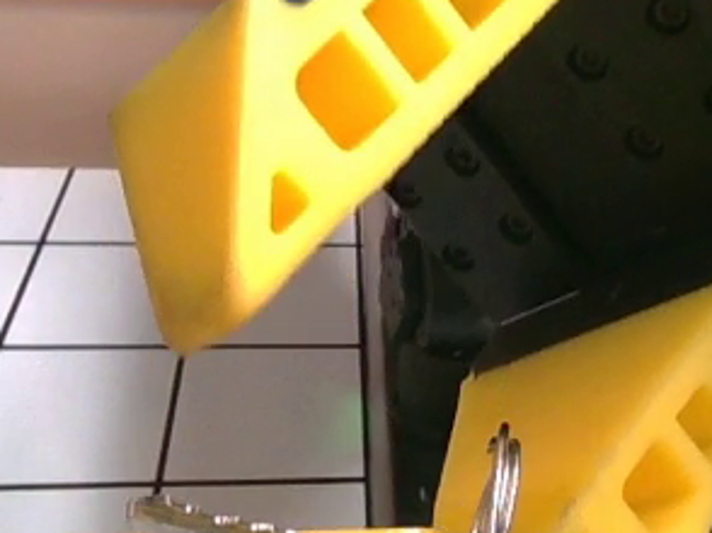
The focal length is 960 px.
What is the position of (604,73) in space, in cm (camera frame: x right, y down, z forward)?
(3.9, -3.0, 14.8)

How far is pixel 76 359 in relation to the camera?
538 mm

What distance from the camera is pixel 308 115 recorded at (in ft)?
0.33

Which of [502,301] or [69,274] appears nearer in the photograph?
[502,301]

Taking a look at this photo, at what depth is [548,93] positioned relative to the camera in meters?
0.15

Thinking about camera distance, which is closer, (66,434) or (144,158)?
(144,158)

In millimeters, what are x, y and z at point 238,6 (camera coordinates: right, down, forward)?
(-12, -27, 101)

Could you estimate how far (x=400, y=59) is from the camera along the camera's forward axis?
114 mm

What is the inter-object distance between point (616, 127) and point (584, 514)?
66 millimetres

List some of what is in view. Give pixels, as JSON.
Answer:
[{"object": "keyring", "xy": [492, 505]}]

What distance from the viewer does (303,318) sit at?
1.861 feet

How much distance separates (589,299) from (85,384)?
0.41m

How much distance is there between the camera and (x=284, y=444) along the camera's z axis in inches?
19.23

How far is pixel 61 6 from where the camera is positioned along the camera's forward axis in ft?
2.30

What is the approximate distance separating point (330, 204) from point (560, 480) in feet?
0.16

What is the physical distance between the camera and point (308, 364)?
53.6 cm

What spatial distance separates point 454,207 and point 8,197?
55.5 centimetres

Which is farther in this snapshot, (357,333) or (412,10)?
(357,333)
